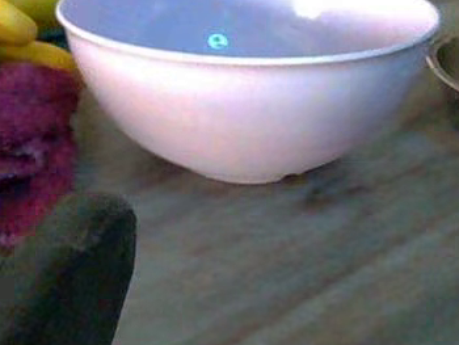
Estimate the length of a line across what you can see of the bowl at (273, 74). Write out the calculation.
Physical size ≈ 11.5 cm
Edges: (81, 74), (417, 74)
Size in the image = 417 − 81 = 336 px
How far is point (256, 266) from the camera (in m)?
0.159
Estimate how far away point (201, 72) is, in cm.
15.5
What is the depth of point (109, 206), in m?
0.084
